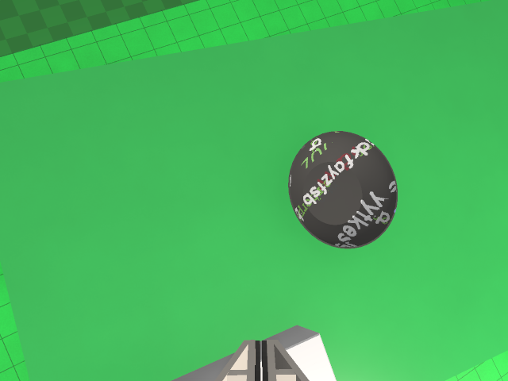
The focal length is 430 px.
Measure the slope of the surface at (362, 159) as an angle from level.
roughly 44 degrees
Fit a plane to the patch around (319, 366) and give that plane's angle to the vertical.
roughly 90 degrees
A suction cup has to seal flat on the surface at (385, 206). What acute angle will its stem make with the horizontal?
roughly 39 degrees
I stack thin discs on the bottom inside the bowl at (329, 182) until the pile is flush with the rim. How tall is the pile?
roughly 1.8 cm
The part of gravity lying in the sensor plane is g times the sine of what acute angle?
roughly 18 degrees
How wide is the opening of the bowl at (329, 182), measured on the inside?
roughly 7.9 cm
